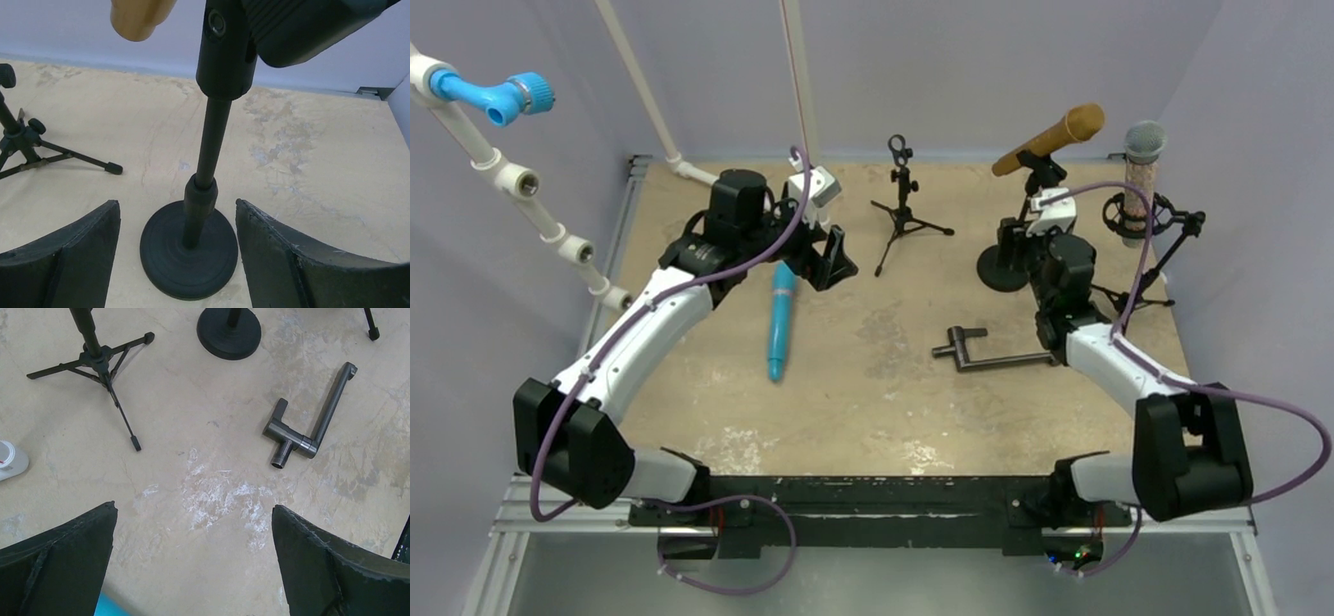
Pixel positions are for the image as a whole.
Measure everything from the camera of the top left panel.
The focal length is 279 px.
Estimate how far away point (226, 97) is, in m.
0.115
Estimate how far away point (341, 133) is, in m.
0.430
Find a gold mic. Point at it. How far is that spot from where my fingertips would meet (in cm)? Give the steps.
Where the fingertips would meet: pixel (177, 207), depth ≈ 14.8 cm
Gold mic: pixel (138, 16), depth ≈ 13.4 cm
Forward = object depth − fingertip depth = 13.4 − 14.8 = -1.4 cm
Right of the fingertips ≈ -1.9 cm
Down from the fingertips ≈ -9.4 cm
Straight-line distance = √(forward² + right² + down²) = √((-1.4)² + (-1.9)² + (-9.4)²) = 9.7 cm
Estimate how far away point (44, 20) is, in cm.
46.1
